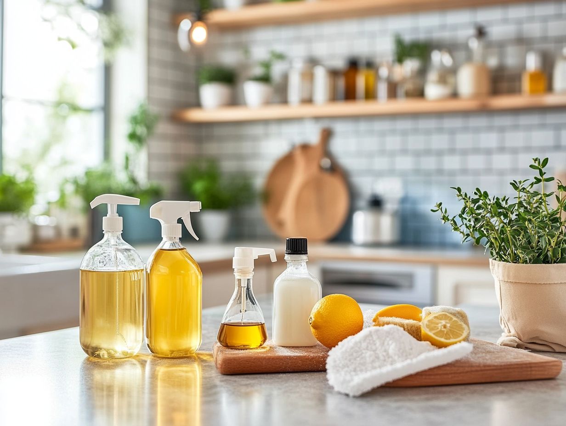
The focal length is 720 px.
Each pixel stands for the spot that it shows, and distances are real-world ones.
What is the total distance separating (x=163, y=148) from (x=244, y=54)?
742 mm

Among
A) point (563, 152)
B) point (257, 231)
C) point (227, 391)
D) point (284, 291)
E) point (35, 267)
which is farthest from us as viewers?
point (257, 231)

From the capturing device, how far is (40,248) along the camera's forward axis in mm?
3314

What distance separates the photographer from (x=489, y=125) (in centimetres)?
364

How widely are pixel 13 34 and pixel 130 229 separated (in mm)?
1151

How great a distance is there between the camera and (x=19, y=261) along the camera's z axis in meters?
2.88

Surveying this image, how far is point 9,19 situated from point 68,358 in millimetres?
2561

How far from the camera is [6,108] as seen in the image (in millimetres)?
3328

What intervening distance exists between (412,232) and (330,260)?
688 mm

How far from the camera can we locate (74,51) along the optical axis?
368cm

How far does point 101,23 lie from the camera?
3.77 meters

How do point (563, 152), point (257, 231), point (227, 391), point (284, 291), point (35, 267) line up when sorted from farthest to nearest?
point (257, 231), point (563, 152), point (35, 267), point (284, 291), point (227, 391)

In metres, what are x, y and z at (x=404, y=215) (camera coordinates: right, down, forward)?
(0.65, 0.01, 3.86)

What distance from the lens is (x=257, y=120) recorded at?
4.16 metres

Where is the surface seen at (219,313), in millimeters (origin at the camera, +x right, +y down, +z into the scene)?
(-150, 238, 1696)

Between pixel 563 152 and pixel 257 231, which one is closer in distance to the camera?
pixel 563 152

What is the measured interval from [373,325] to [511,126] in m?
2.64

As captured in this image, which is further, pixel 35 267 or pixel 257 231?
pixel 257 231

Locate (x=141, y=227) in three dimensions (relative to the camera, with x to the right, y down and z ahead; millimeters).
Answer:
(-783, 80, 3963)

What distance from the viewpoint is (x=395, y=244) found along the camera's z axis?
377cm

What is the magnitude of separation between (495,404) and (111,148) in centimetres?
331

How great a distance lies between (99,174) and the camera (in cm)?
354
